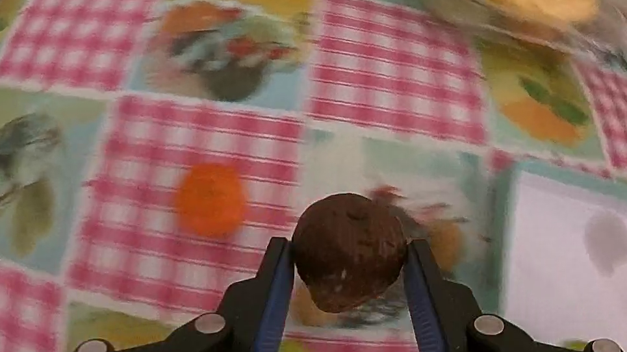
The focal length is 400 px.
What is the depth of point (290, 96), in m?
0.247
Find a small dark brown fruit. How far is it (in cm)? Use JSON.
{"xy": [349, 250], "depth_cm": 10.1}
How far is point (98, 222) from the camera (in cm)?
19.1
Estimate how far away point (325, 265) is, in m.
0.102
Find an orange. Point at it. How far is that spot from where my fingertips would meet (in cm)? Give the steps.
Where the fingertips would meet: at (343, 246), depth ≈ 13.1 cm
Orange: at (208, 201), depth ≈ 18.3 cm
Forward = object depth − fingertip depth = 18.3 − 13.1 = 5.2 cm
Right of the fingertips ≈ -6.5 cm
Down from the fingertips ≈ -0.7 cm
Total distance = √(forward² + right² + down²) = √(5.2² + (-6.5)² + (-0.7)²) = 8.4 cm
